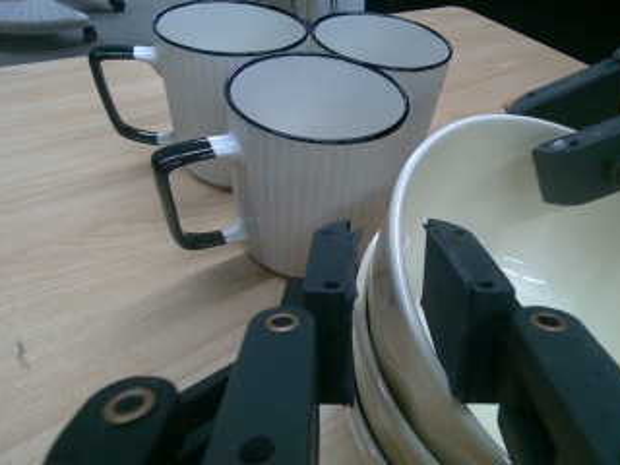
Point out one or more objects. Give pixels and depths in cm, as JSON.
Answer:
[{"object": "top bowl", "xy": [613, 270], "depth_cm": 14.8}]

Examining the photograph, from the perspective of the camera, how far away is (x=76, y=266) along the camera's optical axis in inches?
9.42

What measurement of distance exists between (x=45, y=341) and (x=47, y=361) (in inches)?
0.43

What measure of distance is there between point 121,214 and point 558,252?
24.2cm

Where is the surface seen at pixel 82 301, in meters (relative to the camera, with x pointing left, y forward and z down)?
(0.115, 0.224, 0.035)

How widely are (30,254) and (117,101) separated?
0.556 ft

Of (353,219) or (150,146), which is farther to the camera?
(150,146)

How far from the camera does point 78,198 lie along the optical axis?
277mm

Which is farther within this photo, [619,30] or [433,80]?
[619,30]

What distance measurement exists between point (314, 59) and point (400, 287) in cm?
18.3

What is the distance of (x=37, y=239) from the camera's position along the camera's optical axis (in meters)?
0.25

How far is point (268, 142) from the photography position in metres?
0.17

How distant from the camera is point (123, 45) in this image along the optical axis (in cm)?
24.8

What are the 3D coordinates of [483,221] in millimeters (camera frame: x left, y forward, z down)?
(-68, 160, -4)

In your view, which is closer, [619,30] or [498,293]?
[498,293]

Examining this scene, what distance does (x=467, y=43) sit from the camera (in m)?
0.52

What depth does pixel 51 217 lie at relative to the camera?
26.3 cm

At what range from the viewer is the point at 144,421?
5.7 centimetres
